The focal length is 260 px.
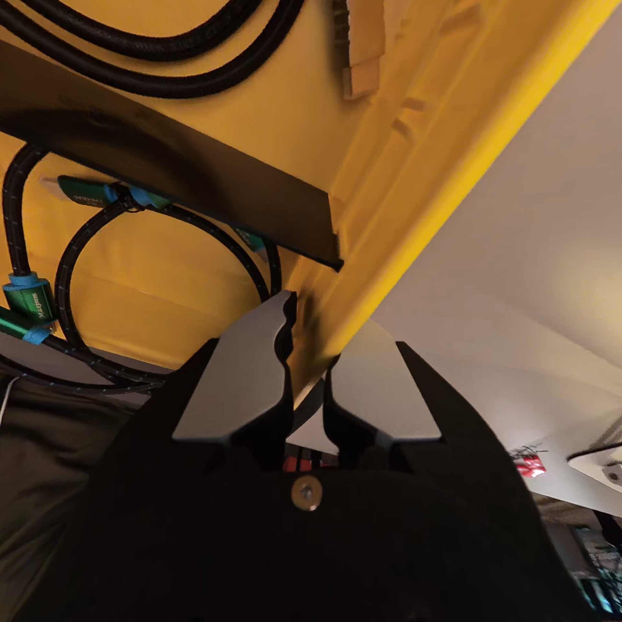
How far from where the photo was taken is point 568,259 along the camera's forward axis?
16.8 centimetres

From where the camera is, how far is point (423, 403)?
7.2 centimetres

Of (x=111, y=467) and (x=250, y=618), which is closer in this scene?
(x=250, y=618)

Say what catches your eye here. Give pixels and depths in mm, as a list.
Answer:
- beige block (363, 50): 102 mm

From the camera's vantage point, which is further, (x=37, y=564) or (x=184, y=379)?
(x=37, y=564)

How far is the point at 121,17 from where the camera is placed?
0.108 m

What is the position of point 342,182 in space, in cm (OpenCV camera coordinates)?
(1.6, -6.4, 13.0)

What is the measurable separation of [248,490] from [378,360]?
0.053 meters

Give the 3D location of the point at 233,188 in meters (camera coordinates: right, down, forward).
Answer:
(-0.032, -0.050, 0.107)

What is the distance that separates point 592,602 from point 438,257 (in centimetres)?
493.6

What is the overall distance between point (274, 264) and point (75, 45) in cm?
12.7

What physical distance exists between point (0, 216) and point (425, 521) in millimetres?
258

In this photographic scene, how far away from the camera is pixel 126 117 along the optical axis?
109mm

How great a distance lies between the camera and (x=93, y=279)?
19.3 cm

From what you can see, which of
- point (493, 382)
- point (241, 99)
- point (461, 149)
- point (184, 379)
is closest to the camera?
point (461, 149)

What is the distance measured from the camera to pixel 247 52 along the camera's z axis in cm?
10.9

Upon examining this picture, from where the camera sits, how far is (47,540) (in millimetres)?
287

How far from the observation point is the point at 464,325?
0.692 ft
